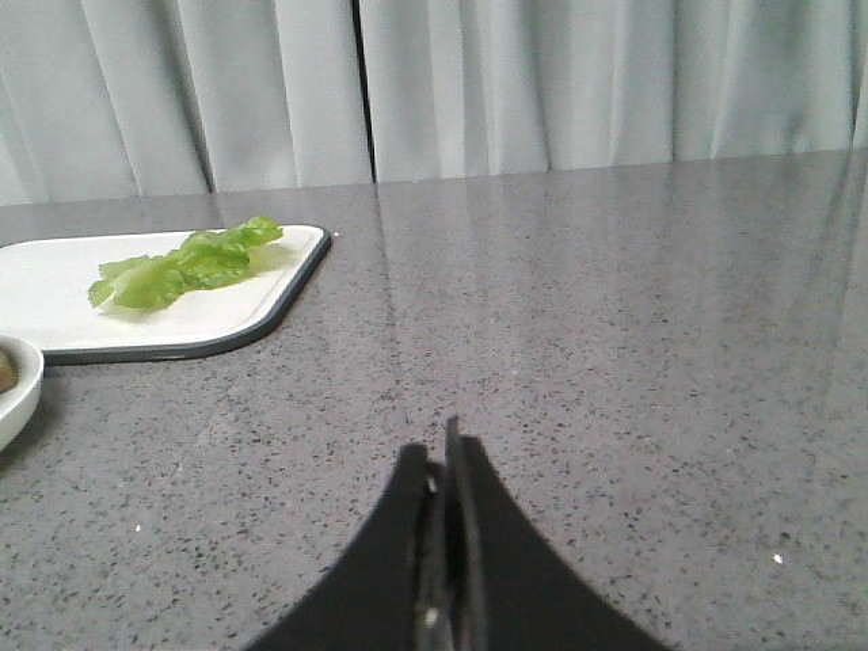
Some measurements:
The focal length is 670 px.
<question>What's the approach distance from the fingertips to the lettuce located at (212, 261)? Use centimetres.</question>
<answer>Approximately 36.3 centimetres</answer>
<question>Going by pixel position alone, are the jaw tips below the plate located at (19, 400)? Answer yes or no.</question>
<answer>Yes</answer>
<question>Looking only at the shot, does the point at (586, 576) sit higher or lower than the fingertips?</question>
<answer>Lower</answer>
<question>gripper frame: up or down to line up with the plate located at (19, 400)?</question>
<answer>Down</answer>
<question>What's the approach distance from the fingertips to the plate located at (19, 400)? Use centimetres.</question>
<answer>Approximately 17.6 centimetres</answer>
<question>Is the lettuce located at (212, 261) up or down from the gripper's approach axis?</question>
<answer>Down</answer>
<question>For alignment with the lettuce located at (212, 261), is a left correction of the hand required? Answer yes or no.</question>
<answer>Yes</answer>
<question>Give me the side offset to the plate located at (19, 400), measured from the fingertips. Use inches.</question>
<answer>7.6 inches to the left</answer>
